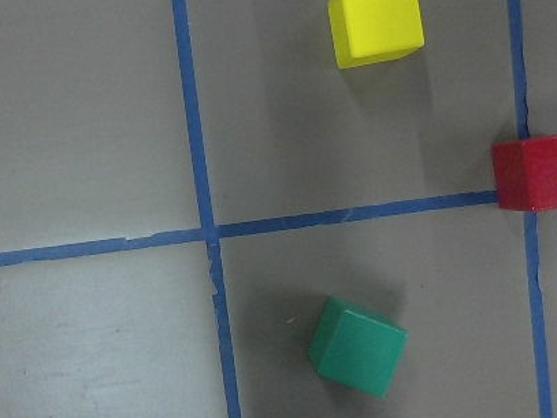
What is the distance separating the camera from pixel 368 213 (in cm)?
48.4

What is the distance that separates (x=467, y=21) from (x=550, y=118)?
0.317ft

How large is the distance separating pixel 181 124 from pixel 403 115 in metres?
0.165

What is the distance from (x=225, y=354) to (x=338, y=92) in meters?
0.213

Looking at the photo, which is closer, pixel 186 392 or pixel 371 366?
pixel 371 366

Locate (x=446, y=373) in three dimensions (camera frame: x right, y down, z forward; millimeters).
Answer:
(129, 126, 498)

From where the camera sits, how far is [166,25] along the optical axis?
0.459 meters

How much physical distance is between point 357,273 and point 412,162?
9.3 centimetres

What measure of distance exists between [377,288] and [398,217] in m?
0.056

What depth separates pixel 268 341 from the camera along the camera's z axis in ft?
1.579

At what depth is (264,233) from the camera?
1.562 feet

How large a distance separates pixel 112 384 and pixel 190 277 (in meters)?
0.101

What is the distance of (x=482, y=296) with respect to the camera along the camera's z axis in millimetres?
498

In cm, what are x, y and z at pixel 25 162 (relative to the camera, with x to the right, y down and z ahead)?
(-18.5, -3.4, 45.3)

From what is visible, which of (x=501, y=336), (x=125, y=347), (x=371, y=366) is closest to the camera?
(x=371, y=366)

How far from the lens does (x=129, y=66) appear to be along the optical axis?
0.457 meters

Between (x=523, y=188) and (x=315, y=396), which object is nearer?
(x=523, y=188)

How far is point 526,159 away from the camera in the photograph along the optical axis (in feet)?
1.455

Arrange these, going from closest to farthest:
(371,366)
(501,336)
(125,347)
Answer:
1. (371,366)
2. (125,347)
3. (501,336)

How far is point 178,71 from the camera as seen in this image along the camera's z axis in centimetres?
46.2

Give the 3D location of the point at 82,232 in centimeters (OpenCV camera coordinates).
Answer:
(-14.5, 1.7, 46.0)

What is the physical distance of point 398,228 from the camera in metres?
0.487
